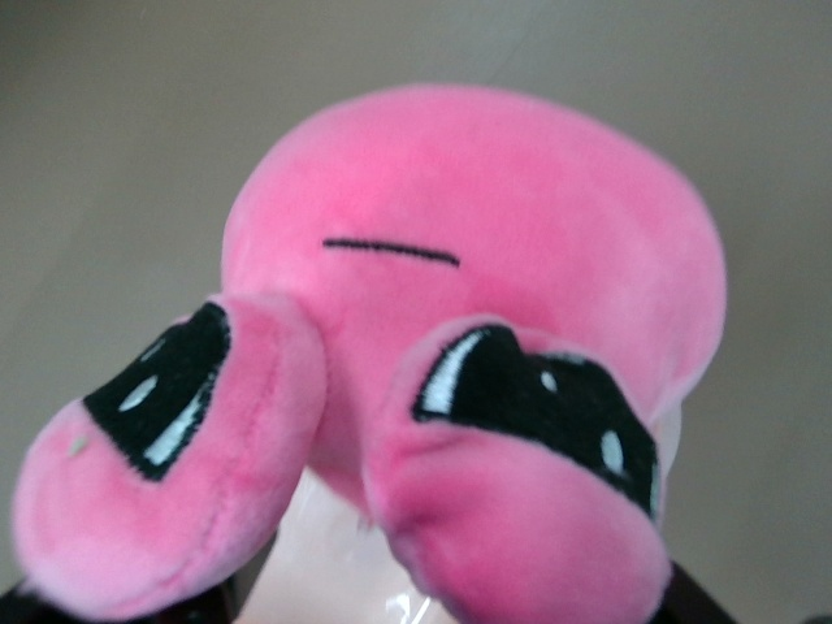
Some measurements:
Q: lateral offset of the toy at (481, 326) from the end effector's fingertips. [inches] Roughly 1.0 in right for the toy at (481, 326).
